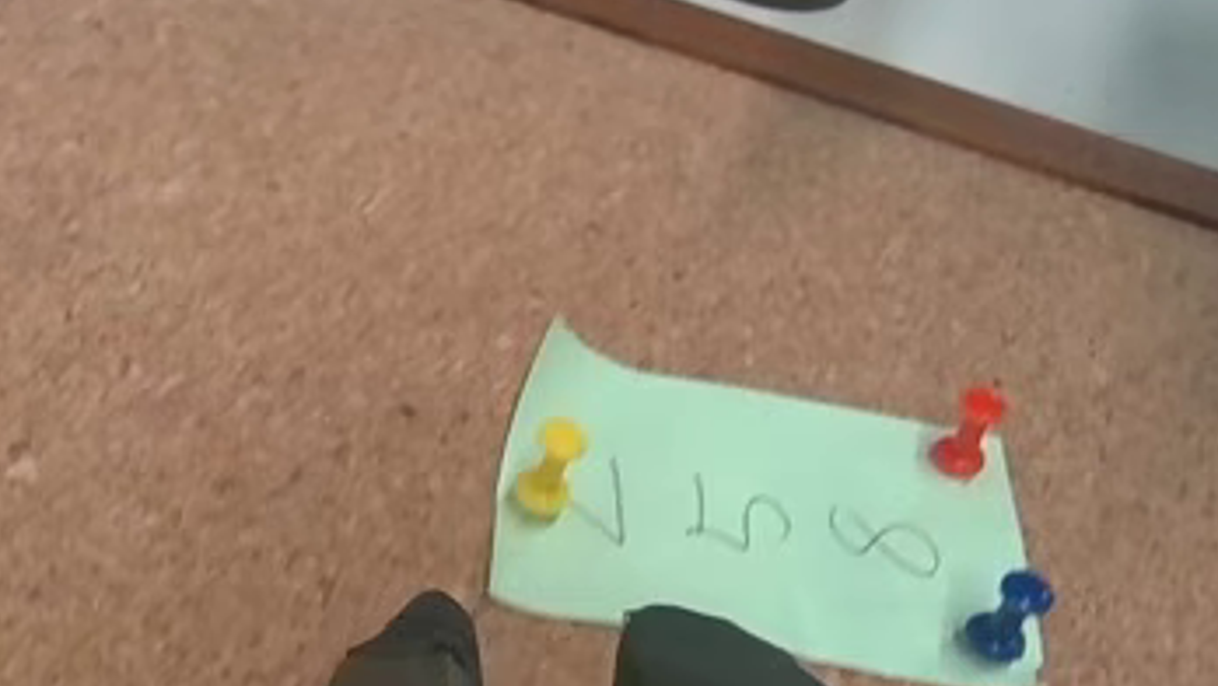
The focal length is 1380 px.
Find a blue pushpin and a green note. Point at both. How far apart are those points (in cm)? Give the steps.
Blue pushpin: pixel (999, 631), depth ≈ 17.9 cm
Green note: pixel (796, 519), depth ≈ 19.6 cm
Offset in the image plane ≈ 2.7 cm
Depth offset = 19.6 − 17.9 = 1.7 cm
Straight-line distance = √(offset in the image plane² + depth offset²) = √(2.7² + 1.7²) = 3.2 cm
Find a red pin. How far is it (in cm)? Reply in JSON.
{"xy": [960, 456], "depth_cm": 20.3}
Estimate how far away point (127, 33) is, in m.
0.26
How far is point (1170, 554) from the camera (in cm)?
20.0
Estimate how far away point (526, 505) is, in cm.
18.9
